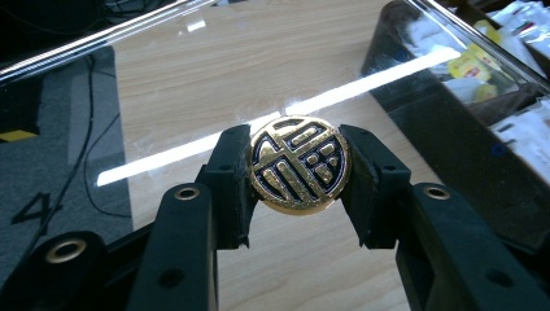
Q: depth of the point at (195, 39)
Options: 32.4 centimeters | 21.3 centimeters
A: 32.4 centimeters
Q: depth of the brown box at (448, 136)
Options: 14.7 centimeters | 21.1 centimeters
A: 21.1 centimeters
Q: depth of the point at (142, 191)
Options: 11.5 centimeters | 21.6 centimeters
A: 21.6 centimeters
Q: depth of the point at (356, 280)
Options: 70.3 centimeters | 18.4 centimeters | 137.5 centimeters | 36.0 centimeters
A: 18.4 centimeters
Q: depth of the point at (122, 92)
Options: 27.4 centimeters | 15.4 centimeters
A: 27.4 centimeters
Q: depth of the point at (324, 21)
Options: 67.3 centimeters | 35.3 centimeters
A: 35.3 centimeters
